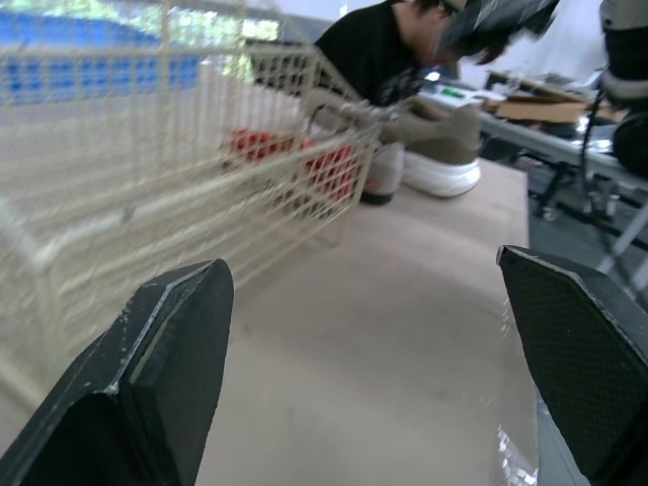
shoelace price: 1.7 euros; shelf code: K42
> Given pixel (145,188) and pixel (603,400), return the one farther from the camera.
pixel (145,188)
> Depth estimate for pixel (10,348), please. Round it.
0.18 meters
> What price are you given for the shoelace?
The shoelace price is 1.7 euros.
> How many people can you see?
I can see one person.
> Distance from camera to the basket located at (152,182) minus distance to pixel (582,363): what is it? Round it.
0.27 meters
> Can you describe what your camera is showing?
A pale wire basket with something red in it sits on a light tabletop beside some shoes, with my open gripper in front and a person in a dark top in the background.
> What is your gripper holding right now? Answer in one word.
Nothing
